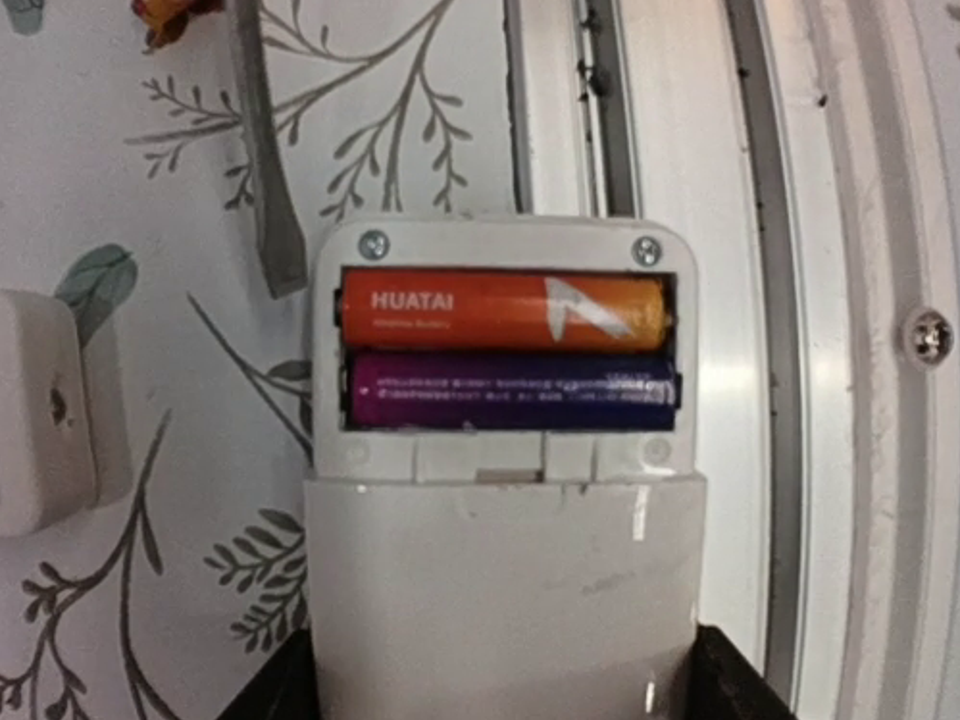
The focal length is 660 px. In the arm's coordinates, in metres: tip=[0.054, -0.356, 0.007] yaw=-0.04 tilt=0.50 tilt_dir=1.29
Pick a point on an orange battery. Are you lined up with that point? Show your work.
Orange battery: at (395, 308)
Spot straight below the gripper: (504, 662)
Gap right in the picture ≈ -0.015 m
Gap up in the picture ≈ 0.053 m
Picture right, in the arm's axes = (cos(yaw), sin(yaw)) = (cos(-0.04), sin(-0.04)) = (0.999, -0.040)
Picture up, in the arm's axes = (-sin(yaw), cos(yaw)) = (0.040, 0.999)
Move = gap right * picture right + gap up * picture up = -0.015 * (0.999, -0.040) + 0.053 * (0.040, 0.999) = (-0.013, 0.054) m
Goal = tip + move = (0.054, -0.356) + (-0.013, 0.054) = (0.041, -0.302) m
Length of the move = sqrt((-0.013)^2 + 0.054^2) = 0.056 m
Lined up (within 0.02 m)? 0.056 >= 0.02, so no
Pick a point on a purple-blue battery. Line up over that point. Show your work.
Purple-blue battery: at (441, 391)
Spot straight below the gripper: (504, 662)
Gap right in the picture ≈ -0.010 m
Gap up in the picture ≈ 0.044 m
Picture right, in the arm's axes = (cos(yaw), sin(yaw)) = (cos(-0.04), sin(-0.04)) = (0.999, -0.040)
Picture up, in the arm's axes = (-sin(yaw), cos(yaw)) = (0.040, 0.999)
Move = gap right * picture right + gap up * picture up = -0.010 * (0.999, -0.040) + 0.044 * (0.040, 0.999) = (-0.008, 0.044) m
Goal = tip + move = (0.054, -0.356) + (-0.008, 0.044) = (0.046, -0.312) m
Length of the move = sqrt((-0.008)^2 + 0.044^2) = 0.045 m
Lined up before moving (within 0.02 m)? 0.045 >= 0.02, so no
